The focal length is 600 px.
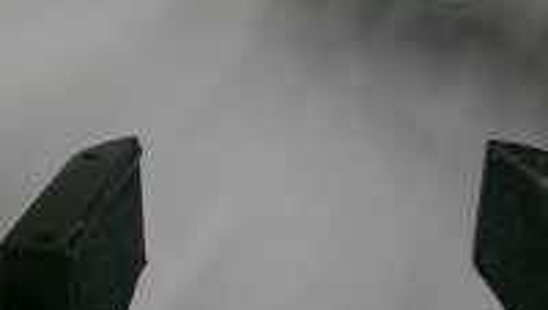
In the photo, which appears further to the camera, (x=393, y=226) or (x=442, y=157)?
(x=442, y=157)

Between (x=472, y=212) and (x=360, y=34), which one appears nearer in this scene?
(x=472, y=212)

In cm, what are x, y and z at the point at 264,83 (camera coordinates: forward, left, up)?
(21.9, 0.4, 2.6)

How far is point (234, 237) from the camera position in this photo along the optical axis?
0.188 m

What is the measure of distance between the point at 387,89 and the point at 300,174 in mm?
57

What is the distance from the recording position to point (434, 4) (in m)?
0.266

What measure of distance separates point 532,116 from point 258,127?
12.2 centimetres

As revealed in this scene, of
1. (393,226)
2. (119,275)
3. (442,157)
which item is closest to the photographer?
(119,275)

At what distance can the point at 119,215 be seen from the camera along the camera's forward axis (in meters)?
0.090

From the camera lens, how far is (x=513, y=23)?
0.276 m

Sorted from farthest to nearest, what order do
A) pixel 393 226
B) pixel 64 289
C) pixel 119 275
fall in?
pixel 393 226, pixel 119 275, pixel 64 289

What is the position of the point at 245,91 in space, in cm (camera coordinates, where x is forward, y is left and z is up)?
(21.5, 1.1, 2.3)

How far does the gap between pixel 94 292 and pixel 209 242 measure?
10.8cm

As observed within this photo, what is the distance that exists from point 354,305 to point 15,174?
113 mm

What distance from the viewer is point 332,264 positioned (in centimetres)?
19.4

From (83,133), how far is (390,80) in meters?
0.120

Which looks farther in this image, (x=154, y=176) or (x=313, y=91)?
(x=313, y=91)

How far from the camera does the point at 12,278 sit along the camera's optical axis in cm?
7.0

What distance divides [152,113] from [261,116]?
0.039m

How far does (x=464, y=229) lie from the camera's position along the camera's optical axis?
0.217 meters

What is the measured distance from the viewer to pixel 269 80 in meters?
0.221

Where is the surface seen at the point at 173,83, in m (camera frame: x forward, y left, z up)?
(0.207, 0.035, 0.025)

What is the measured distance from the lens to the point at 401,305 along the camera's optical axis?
7.67 inches
